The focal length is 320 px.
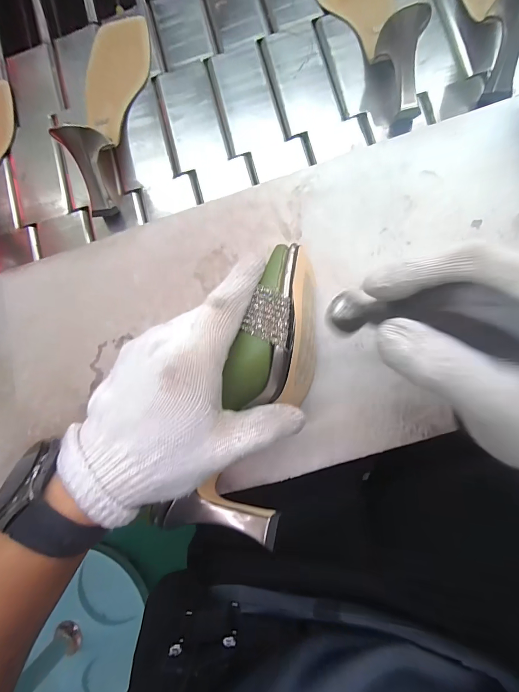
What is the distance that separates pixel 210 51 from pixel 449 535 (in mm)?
661

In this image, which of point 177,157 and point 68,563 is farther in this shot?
point 177,157

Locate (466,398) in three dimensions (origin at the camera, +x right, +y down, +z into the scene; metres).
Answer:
(0.092, 0.023, 0.142)

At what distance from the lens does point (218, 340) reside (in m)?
0.186

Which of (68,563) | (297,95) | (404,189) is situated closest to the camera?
(68,563)

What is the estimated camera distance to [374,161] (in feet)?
0.919

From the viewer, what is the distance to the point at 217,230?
286 millimetres

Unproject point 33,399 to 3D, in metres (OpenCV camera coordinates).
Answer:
(-0.204, 0.048, 0.289)

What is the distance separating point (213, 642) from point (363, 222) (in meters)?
0.412

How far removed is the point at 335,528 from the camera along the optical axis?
47.8 cm

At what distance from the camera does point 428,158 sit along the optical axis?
27.7 cm

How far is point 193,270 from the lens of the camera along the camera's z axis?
28.7cm

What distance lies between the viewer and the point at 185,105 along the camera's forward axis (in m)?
0.363

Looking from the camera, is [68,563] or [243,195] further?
[243,195]

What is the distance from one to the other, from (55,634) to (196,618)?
3.077 feet

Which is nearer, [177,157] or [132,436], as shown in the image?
[132,436]

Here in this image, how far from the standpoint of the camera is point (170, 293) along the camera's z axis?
11.37 inches

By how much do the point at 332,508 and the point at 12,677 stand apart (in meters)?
0.392

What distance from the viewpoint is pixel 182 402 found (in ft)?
0.572

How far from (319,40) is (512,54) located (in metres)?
0.189

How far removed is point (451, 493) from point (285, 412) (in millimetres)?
358

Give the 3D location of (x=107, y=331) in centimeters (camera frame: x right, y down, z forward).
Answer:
(-13.7, -1.3, 29.1)

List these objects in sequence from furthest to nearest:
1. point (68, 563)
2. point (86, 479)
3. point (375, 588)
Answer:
point (375, 588)
point (68, 563)
point (86, 479)
